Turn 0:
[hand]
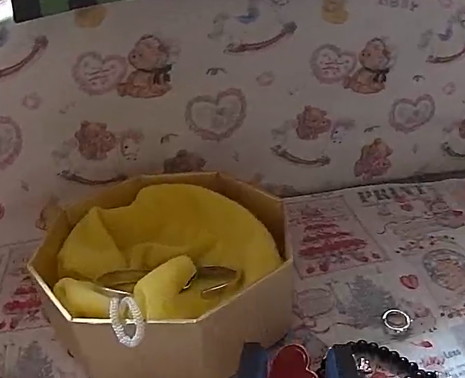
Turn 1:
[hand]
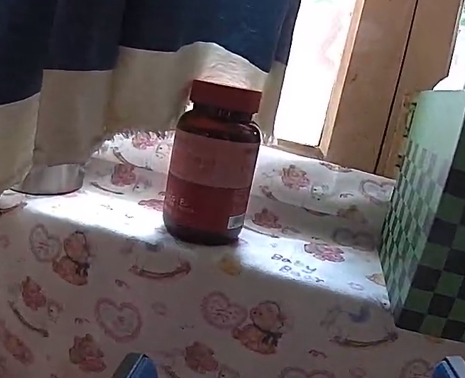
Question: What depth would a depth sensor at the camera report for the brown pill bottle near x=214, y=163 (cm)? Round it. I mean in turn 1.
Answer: 27

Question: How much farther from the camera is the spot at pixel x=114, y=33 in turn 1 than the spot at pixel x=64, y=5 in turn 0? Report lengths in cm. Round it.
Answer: 3

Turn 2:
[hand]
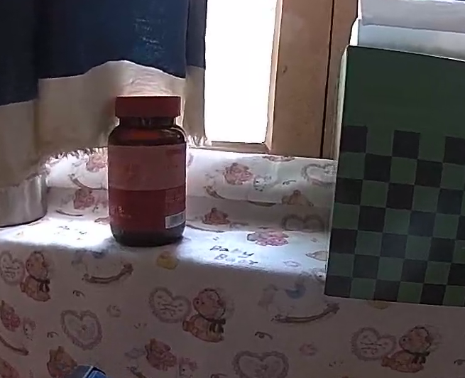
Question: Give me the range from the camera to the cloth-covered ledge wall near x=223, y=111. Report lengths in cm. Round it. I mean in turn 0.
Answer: 25

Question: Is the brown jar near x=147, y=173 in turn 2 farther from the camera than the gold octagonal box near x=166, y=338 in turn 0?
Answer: Yep

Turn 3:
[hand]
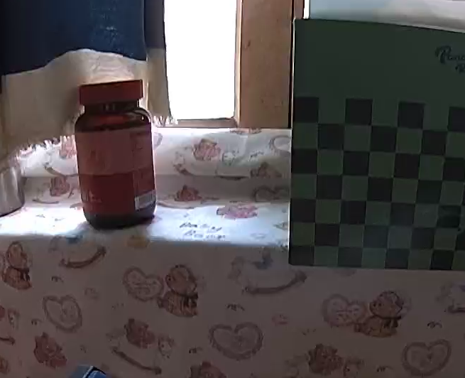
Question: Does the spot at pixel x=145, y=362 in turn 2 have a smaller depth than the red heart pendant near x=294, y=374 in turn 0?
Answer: Nope

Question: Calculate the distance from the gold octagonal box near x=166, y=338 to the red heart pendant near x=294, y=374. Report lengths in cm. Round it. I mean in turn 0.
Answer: 6

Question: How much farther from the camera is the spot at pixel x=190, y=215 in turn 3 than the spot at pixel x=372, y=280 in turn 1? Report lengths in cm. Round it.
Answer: 5

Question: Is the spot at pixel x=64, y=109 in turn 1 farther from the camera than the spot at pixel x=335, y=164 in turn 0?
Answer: Nope

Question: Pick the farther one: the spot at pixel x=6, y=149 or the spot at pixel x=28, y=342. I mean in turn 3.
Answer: spot at pixel x=28, y=342

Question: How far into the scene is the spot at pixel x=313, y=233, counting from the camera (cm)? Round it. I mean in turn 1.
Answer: 34

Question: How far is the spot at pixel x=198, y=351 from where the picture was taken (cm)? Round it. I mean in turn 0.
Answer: 15

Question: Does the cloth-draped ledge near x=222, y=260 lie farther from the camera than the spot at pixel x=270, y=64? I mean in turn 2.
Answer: Nope

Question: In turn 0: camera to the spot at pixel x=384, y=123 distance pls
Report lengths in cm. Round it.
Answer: 28

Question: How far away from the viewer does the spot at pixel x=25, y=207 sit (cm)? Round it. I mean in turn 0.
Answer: 25

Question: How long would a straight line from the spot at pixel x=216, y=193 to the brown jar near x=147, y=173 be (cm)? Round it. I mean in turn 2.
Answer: 9

